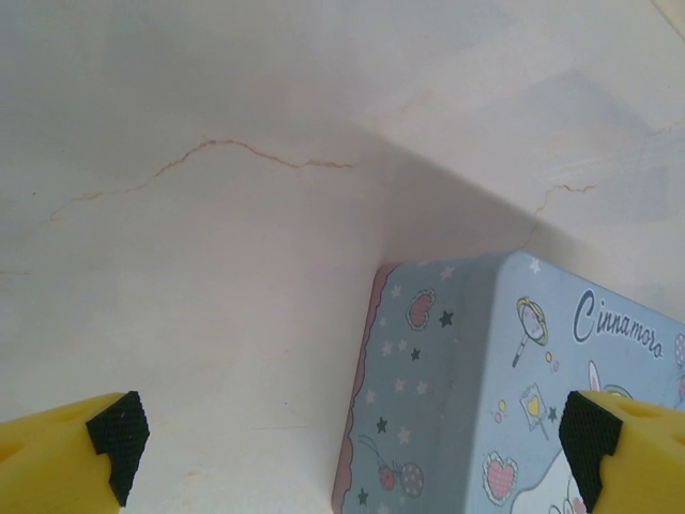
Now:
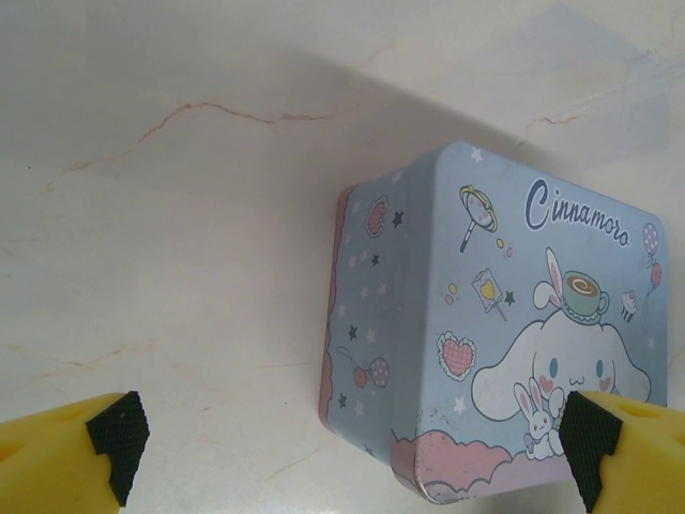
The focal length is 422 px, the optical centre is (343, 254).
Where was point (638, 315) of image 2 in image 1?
hidden
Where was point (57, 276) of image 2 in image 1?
[47, 316]
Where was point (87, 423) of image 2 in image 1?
on the gripper
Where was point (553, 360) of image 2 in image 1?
hidden
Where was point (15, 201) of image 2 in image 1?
[13, 229]
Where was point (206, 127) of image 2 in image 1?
[228, 166]
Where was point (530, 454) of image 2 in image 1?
out of view
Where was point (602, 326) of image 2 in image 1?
hidden
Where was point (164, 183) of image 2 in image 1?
[177, 222]
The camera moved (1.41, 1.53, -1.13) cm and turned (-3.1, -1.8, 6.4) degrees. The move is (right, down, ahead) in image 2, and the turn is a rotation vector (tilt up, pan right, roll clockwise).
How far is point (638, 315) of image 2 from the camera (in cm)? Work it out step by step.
In image 1: hidden, so can't triangulate
Estimated depth ≈ 21.2 cm
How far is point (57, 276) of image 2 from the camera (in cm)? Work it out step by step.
In image 1: (47, 316)
Lens distortion: small
Corrected for the turn = (47, 316) rotated by (3.1, 1.8, -6.4) degrees = (76, 323)
Parallax in y = 323 − 276 = 47 px
Pixels from centre = 323 − 254 = 69 px
Depth = (focal length × move down − pixels from centre × move ahead) / parallax = (422 × 1.53 − 69 × (-1.13)) / 47 = (645.66 − (-77.97)) / 47 = 723.63 / 47 = 15.4 cm
